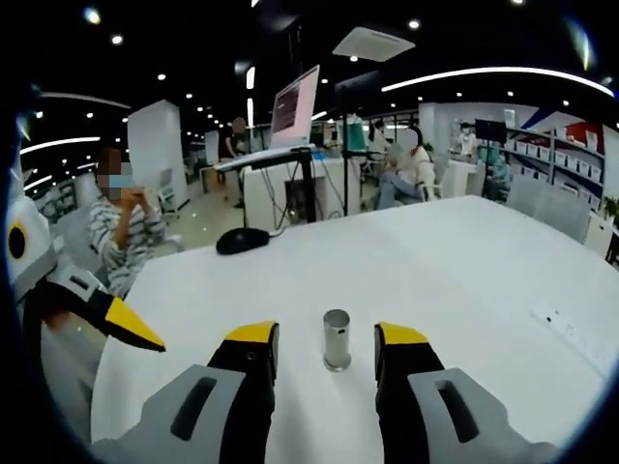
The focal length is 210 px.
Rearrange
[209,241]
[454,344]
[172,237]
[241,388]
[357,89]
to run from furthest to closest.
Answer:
1. [209,241]
2. [357,89]
3. [172,237]
4. [454,344]
5. [241,388]

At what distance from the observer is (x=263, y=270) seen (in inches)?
12.28

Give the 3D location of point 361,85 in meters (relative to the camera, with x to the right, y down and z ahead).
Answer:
(0.350, -1.288, 1.395)

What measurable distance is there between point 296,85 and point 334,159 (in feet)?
5.124

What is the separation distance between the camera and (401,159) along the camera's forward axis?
76.15 inches

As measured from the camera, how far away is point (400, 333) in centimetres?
8.8

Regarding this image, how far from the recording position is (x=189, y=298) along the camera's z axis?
9.69 inches

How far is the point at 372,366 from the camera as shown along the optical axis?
0.155 metres

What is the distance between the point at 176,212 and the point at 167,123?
73.93 inches

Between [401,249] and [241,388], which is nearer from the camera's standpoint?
[241,388]

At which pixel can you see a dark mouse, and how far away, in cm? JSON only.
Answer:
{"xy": [243, 241], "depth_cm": 36.9}

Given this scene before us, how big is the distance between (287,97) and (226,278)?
24.33 inches

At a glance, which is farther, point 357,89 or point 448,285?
point 357,89

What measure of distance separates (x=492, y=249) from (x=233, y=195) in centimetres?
370.9

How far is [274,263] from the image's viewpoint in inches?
13.01

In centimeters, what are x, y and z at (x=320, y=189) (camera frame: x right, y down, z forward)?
(0.2, -46.0, 204.2)

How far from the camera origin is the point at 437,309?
0.207 meters

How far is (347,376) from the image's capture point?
148 millimetres
